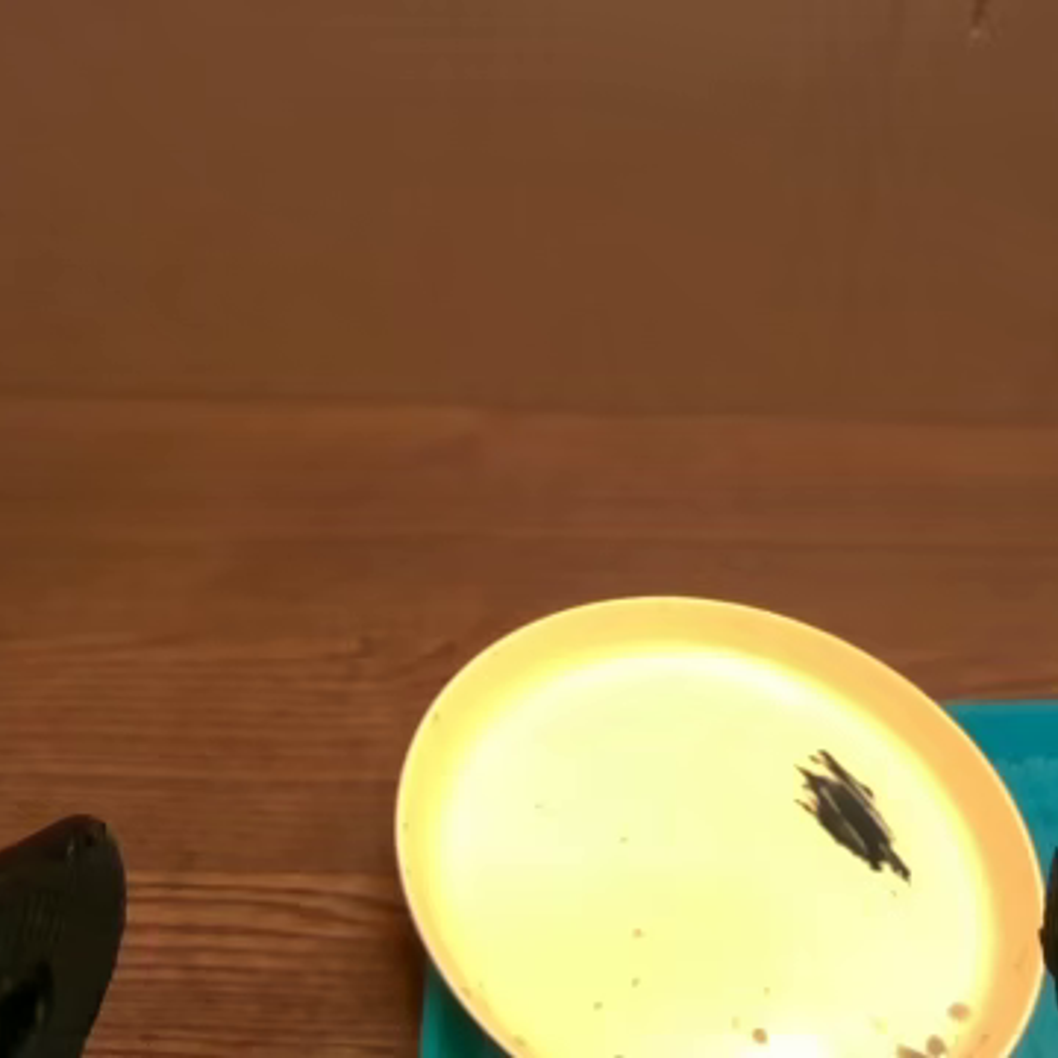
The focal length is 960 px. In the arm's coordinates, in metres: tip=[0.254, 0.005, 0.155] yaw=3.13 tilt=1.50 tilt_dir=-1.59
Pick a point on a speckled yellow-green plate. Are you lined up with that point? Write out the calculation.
Speckled yellow-green plate: pixel (721, 871)
Spot straight below the gripper: below the picture
Gap right in the picture ≈ 0.048 m
Gap up in the picture ≈ 0.127 m
Picture right, in the arm's axes = (cos(yaw), sin(yaw)) = (cos(3.13), sin(3.13)) = (-1.000, 0.012)
Picture up, in the arm's axes = (-sin(yaw), cos(yaw)) = (-0.012, -1.000)
Move = gap right * picture right + gap up * picture up = 0.048 * (-1.000, 0.012) + 0.127 * (-0.012, -1.000) = (-0.050, -0.126) m
Goal = tip + move = (0.254, 0.005) + (-0.050, -0.126) = (0.204, -0.121) m
Distance to move = sqrt((-0.050)^2 + (-0.126)^2) = 0.136 m
Lined up (within 0.02 m)? 0.136 >= 0.02, so no
